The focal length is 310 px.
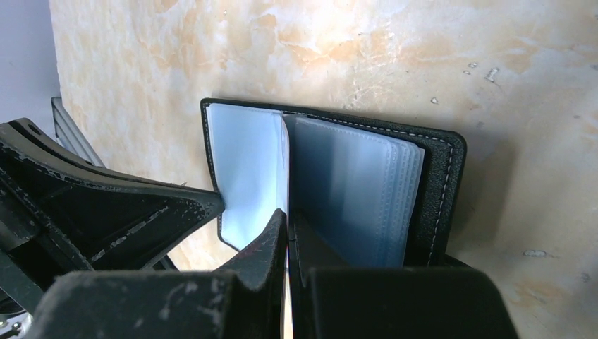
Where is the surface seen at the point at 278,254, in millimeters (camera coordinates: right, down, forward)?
(-6, 26, 95)

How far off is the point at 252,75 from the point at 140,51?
147mm

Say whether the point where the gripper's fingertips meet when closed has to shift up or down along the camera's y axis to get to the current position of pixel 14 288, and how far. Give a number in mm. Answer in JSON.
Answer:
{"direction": "down", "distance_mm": 32}

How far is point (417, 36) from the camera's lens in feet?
0.352

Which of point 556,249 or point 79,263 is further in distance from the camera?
point 79,263

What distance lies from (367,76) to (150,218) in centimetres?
14.5

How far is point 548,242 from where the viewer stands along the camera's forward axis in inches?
3.71

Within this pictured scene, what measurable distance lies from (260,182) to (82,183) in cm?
9.1

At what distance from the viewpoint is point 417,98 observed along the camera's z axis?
11.2 cm

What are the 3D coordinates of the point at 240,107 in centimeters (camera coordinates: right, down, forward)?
(-3.4, -3.6, 17.4)

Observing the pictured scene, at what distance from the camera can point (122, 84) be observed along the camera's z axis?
0.299 m

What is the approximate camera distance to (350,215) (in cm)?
13.4

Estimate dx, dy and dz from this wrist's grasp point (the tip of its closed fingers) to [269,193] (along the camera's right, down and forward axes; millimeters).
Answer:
(-13, -8, 27)

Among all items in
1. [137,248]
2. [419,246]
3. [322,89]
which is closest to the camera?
[419,246]

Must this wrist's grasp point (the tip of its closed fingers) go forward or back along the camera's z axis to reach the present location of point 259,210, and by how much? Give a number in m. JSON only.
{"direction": "forward", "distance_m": 0.036}

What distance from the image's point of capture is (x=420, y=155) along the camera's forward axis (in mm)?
106

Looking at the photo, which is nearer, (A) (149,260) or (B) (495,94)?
(B) (495,94)

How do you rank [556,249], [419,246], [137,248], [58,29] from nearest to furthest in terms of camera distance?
[556,249], [419,246], [137,248], [58,29]

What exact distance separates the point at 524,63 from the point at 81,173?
0.651 ft

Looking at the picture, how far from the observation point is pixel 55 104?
1.657 feet

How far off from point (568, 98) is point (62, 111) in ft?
2.056

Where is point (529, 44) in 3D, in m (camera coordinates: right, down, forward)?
(0.067, -0.037, 0.087)

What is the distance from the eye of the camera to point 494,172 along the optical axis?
100mm

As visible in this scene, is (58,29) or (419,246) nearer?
(419,246)

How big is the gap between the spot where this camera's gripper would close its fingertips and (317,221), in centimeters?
1.4

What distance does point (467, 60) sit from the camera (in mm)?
99

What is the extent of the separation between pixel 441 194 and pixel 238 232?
0.455ft
